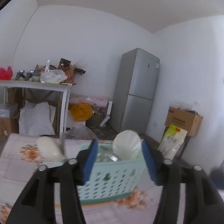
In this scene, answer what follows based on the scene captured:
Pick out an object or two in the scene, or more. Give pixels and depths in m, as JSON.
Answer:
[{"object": "white plastic ladle", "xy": [127, 146], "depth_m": 0.217}, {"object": "mint-green perforated plastic basket", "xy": [112, 179], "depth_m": 0.177}]

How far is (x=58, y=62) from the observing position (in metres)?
1.697

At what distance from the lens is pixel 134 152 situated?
21.2 cm

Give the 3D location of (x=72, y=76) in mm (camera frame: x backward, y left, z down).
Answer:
(-1648, 676, -602)

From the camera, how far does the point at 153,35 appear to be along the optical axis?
2.128m

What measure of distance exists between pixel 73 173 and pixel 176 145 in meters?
1.264

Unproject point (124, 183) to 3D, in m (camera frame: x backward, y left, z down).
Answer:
(-0.196, -0.026, 0.157)

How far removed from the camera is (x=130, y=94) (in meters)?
1.772

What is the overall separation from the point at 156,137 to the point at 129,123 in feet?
1.993

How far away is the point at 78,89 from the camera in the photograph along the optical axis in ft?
6.478

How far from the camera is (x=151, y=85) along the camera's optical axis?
1.886 m

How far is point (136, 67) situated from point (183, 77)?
2.704 feet

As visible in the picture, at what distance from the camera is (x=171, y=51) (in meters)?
1.632

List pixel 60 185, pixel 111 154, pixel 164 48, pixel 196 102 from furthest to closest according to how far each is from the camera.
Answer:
pixel 164 48, pixel 196 102, pixel 111 154, pixel 60 185

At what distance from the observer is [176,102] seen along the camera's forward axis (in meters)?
1.306

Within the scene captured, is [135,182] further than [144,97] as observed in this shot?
No

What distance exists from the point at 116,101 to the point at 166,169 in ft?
6.709

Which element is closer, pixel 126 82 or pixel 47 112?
pixel 47 112
